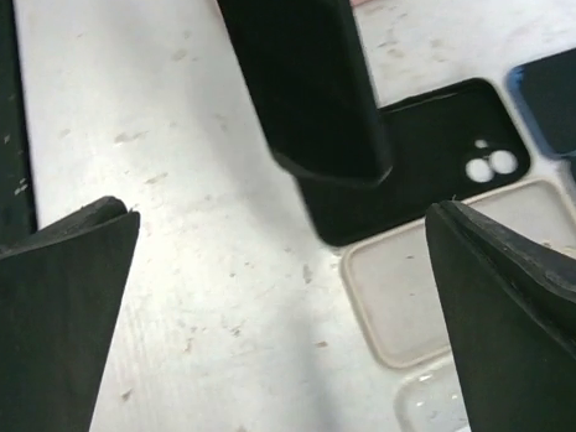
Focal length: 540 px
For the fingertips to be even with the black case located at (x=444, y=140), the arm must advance 6.0 inches.
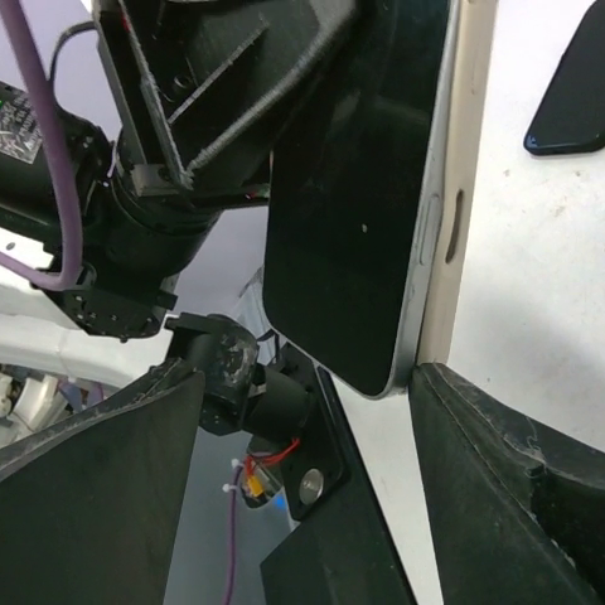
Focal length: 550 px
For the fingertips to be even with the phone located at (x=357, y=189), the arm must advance 1.3 inches.
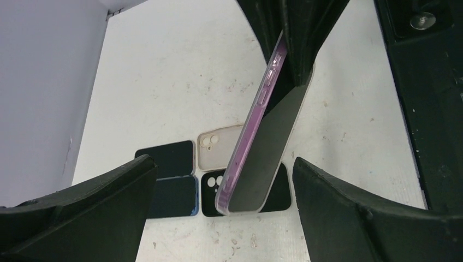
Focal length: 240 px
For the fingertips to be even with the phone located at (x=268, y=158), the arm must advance 1.0 inches.
